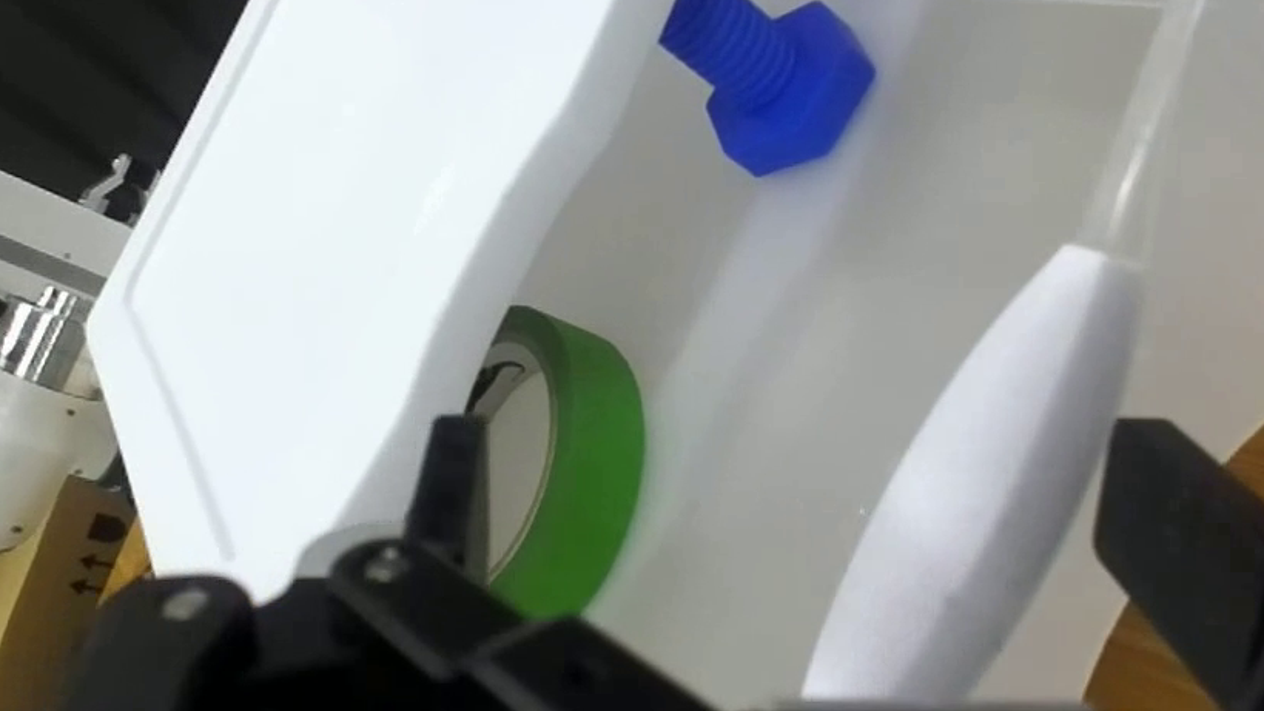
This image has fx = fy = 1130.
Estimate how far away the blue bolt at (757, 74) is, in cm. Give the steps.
Actual span ≈ 5.7 cm
Edge pixels: (662, 34), (853, 116)
Apparent span = √((853 − 662)² + (116 − 34)²) = 208 px
Distance = focal length × actual span / apparent span = 1130 × 5.7 / 208 = 31.0 cm
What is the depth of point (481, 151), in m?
0.299
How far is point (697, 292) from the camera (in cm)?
34.1
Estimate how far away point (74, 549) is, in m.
1.521
